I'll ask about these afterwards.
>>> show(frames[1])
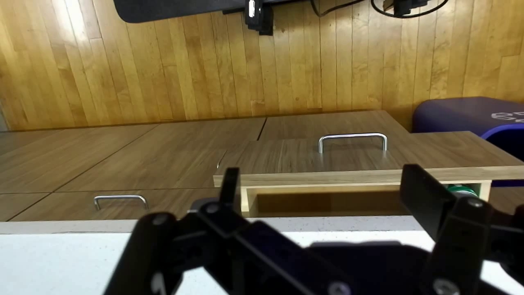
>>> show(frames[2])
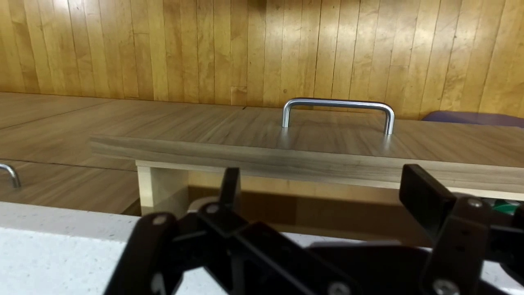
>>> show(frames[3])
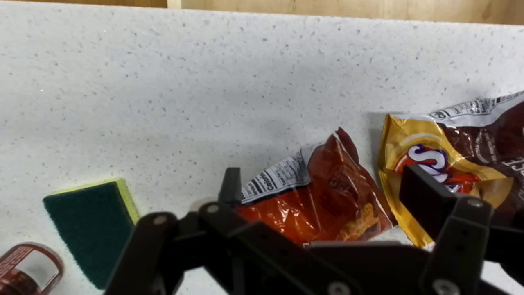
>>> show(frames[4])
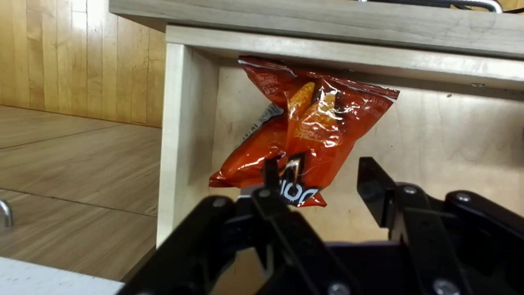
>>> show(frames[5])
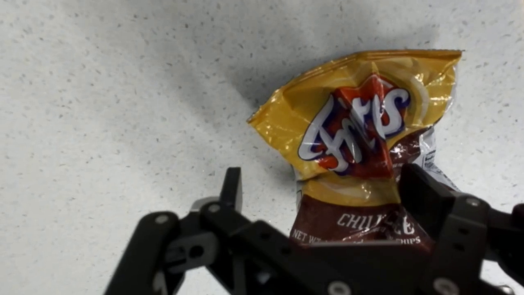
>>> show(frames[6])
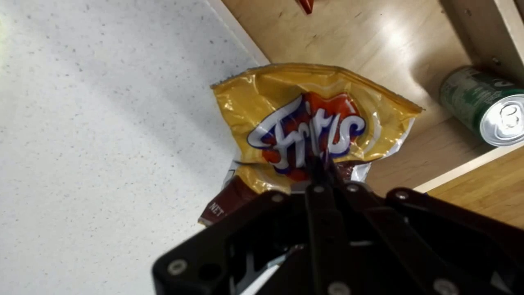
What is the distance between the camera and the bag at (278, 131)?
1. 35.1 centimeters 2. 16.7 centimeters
2

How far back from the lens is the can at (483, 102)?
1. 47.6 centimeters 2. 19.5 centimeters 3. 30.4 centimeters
3

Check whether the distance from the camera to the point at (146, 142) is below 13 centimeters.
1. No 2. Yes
1

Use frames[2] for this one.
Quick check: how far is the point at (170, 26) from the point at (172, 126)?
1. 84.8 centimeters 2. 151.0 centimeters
1

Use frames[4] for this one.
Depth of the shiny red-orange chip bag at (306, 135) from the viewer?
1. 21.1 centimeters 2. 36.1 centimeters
1

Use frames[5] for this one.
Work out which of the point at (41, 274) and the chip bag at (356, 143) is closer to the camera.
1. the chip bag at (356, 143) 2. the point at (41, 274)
1

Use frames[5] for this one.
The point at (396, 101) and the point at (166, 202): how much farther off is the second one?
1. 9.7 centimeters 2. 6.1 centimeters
1

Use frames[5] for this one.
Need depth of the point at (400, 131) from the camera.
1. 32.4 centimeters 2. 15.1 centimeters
2

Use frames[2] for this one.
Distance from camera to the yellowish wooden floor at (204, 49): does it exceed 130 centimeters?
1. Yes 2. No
2

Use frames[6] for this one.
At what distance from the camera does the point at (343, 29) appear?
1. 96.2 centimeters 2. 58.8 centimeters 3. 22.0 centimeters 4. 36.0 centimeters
4

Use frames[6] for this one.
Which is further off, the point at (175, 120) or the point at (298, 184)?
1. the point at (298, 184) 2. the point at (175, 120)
2

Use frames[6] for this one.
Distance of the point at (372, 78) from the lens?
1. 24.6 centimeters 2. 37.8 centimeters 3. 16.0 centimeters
2

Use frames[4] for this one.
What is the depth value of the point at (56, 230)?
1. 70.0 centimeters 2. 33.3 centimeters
2

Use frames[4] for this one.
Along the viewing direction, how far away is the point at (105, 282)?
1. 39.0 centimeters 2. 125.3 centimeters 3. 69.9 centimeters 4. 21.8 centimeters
4

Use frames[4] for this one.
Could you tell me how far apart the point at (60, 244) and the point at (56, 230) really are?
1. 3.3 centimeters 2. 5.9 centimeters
1

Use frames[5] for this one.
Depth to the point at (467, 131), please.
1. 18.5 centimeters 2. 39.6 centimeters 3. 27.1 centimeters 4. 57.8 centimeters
1

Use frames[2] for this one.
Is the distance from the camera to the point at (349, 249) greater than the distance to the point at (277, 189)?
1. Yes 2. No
2

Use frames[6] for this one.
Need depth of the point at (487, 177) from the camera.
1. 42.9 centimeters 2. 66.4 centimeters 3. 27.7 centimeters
1

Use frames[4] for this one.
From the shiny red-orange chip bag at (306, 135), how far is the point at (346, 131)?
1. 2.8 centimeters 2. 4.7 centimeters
1

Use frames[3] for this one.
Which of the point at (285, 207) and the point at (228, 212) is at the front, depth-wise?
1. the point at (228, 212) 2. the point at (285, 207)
1

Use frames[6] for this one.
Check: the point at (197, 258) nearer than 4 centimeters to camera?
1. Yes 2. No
2

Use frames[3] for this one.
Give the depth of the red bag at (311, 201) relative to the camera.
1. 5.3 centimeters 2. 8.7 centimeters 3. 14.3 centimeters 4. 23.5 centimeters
4

